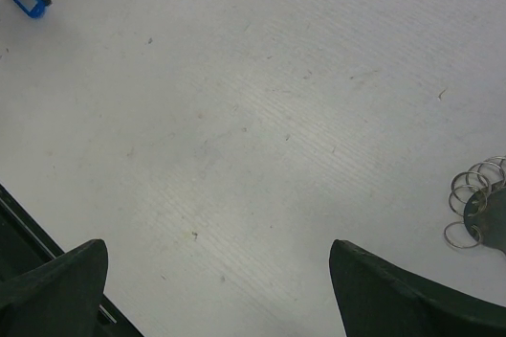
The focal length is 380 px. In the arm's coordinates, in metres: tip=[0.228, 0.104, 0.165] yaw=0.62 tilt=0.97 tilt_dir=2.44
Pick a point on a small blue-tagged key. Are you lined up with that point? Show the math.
Small blue-tagged key: pixel (33, 5)
Where the gripper would land, going straight down: (288, 235)
Error right in the picture ≈ -0.276 m
Error up in the picture ≈ 0.245 m
Picture right, in the arm's axes = (cos(yaw), sin(yaw)) = (cos(0.62), sin(0.62)) = (0.814, 0.581)
Picture up, in the arm's axes = (-sin(yaw), cos(yaw)) = (-0.581, 0.814)
Move = error right × picture right + error up × picture up = -0.276 × (0.814, 0.581) + 0.245 × (-0.581, 0.814) = (-0.367, 0.039) m
Target = tip + move = (0.228, 0.104) + (-0.367, 0.039) = (-0.139, 0.143) m
Distance to move = √((-0.367)² + 0.039²) = 0.369 m
Lined up (within 0.02 m)? 0.369 ≥ 0.02, so no
